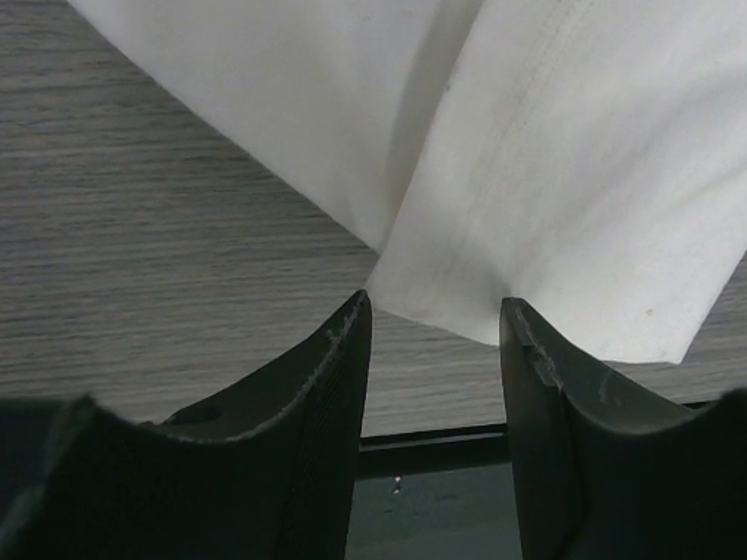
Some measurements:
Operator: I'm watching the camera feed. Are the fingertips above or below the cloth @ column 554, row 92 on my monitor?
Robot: Below
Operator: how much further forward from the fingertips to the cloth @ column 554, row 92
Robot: Approx. 2.7 cm
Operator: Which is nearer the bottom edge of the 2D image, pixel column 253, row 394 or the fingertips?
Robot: Pixel column 253, row 394
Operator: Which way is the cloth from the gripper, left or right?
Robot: Right
